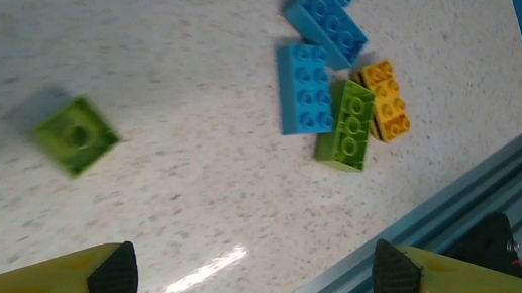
Relative to my fingers, the small green square brick is on my left.
The fingertips would draw even with the small green square brick after a forward move of 10.4 cm.
